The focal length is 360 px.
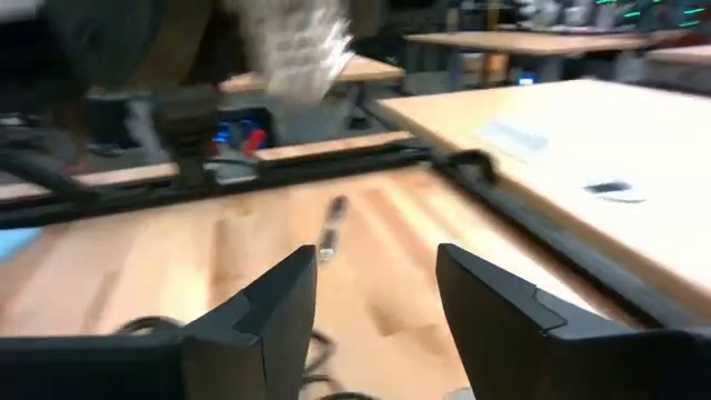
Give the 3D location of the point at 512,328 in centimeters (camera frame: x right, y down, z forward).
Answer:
(3.0, 2.5, 6.9)

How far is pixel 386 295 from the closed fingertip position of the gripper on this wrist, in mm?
234

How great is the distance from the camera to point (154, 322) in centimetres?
29.5

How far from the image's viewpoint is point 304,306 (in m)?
0.09

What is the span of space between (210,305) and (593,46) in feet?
8.58

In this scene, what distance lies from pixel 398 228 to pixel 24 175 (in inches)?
18.46

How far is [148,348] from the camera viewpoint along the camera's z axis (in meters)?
0.03

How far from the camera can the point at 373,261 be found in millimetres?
377

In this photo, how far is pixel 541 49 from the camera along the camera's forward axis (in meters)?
2.15

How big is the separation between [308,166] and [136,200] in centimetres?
25.2

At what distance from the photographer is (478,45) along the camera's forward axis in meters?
2.55

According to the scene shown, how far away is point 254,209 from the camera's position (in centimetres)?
49.2

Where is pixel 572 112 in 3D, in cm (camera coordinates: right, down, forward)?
(49.0, -19.2, 80.5)

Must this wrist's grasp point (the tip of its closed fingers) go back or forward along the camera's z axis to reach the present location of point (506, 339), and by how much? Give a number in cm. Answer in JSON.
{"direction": "back", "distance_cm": 3.8}

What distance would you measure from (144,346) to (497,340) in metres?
0.07

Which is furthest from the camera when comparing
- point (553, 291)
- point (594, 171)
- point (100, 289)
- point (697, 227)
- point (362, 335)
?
point (594, 171)

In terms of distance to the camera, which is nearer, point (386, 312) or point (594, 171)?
point (386, 312)

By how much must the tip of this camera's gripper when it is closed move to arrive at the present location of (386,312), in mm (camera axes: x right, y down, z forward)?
(17, 80, 202)

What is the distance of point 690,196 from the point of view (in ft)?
1.48

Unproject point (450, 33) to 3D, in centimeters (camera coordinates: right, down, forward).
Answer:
(87.5, -149.0, 326.7)

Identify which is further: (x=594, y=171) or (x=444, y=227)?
(x=594, y=171)

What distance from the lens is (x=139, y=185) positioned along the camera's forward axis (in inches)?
21.11

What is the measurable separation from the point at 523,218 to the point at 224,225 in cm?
36.0

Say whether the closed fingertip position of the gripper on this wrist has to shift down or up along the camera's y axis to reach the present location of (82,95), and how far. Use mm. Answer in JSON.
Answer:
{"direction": "up", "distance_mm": 53}

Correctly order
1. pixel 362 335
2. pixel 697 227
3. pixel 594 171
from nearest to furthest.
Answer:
pixel 362 335 → pixel 697 227 → pixel 594 171

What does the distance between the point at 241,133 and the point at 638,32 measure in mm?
2758

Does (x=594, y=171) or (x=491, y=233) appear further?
(x=594, y=171)
